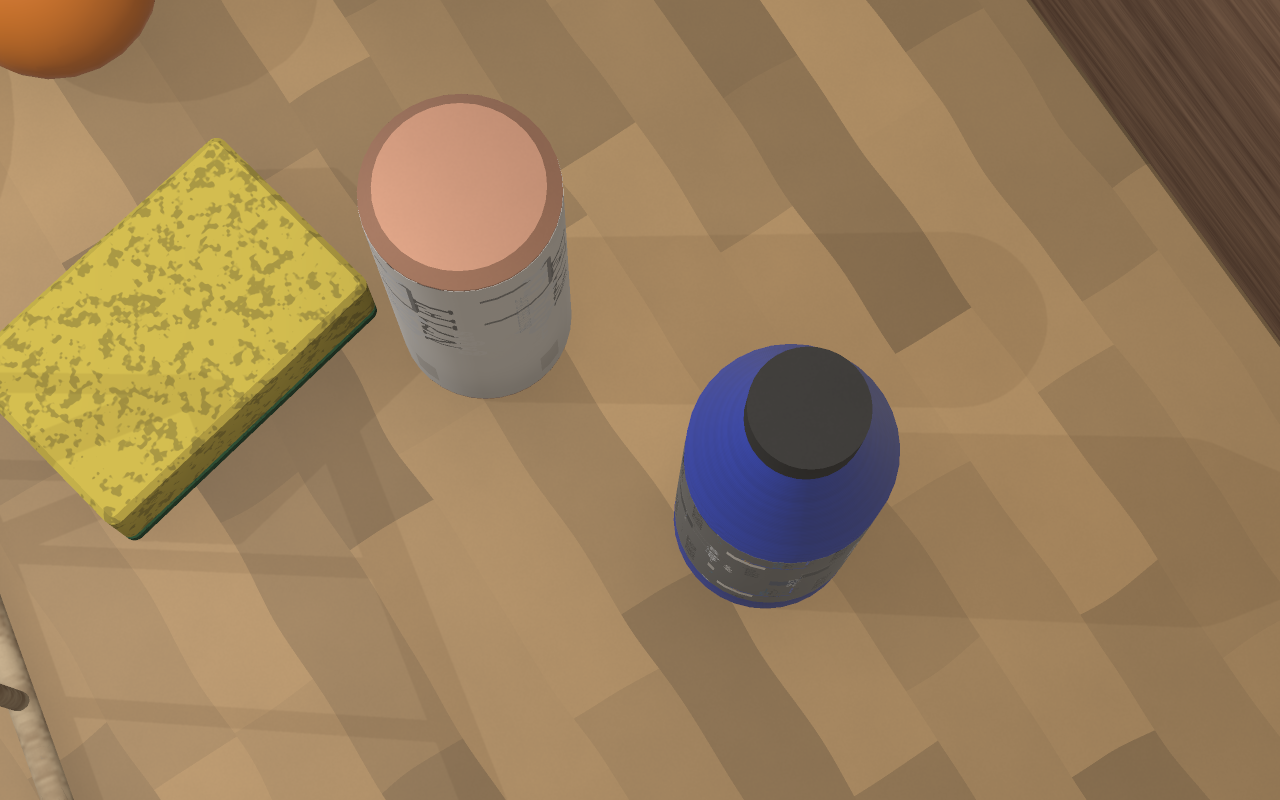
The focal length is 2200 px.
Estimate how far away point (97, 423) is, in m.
0.651
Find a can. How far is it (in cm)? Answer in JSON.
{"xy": [470, 242], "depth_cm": 55.9}
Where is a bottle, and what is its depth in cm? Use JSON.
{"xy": [782, 473], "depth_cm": 53.3}
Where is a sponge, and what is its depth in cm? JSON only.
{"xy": [176, 338], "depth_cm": 65.7}
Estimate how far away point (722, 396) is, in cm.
56.1
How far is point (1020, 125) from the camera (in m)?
0.710
